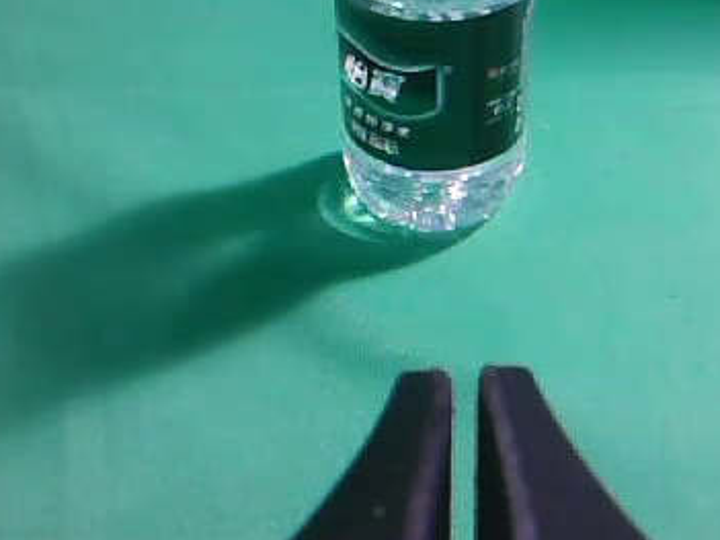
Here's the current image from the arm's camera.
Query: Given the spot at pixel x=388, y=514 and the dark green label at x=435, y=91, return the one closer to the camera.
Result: Looks like the spot at pixel x=388, y=514.
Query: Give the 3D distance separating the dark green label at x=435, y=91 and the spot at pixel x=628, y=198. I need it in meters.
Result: I'd say 0.097 m.
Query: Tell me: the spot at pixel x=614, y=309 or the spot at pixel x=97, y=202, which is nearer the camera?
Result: The spot at pixel x=614, y=309 is in front.
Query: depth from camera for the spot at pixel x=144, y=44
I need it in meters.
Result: The spot at pixel x=144, y=44 sits about 0.421 m away.
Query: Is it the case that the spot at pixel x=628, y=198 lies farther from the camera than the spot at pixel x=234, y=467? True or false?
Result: true
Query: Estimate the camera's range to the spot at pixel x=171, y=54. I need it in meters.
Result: The camera is 0.414 m from the spot at pixel x=171, y=54.
